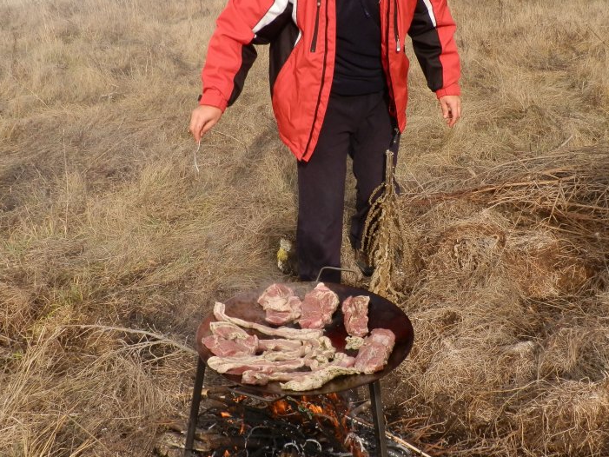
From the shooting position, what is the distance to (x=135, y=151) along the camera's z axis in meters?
5.55

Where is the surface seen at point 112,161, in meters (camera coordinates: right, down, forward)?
(-1.53, -0.54, 5.37)

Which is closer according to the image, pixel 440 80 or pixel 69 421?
pixel 69 421

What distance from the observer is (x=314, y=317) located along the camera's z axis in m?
2.19

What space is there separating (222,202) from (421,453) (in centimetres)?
275

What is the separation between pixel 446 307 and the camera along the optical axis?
11.1ft

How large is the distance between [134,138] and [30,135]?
39.1 inches

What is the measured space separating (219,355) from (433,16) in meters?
1.94

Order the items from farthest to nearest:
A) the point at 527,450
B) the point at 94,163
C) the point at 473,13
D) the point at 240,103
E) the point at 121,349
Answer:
the point at 473,13 → the point at 240,103 → the point at 94,163 → the point at 121,349 → the point at 527,450

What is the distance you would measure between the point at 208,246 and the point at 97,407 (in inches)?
61.6

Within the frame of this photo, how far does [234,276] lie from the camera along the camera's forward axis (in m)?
3.92

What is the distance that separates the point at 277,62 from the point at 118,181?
94.7 inches

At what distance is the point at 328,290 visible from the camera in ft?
7.51

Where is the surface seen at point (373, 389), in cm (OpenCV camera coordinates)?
(21, 49, 201)

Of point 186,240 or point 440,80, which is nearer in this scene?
point 440,80

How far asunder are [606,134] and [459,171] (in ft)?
5.03

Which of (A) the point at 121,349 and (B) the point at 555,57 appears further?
(B) the point at 555,57

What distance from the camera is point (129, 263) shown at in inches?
155

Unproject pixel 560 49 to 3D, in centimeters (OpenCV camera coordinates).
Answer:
(285, -198, 740)

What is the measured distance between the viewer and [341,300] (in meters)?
2.34

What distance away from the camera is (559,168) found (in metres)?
3.93

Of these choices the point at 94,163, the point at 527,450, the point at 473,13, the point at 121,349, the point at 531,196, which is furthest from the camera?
the point at 473,13

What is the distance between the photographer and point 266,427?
2362mm
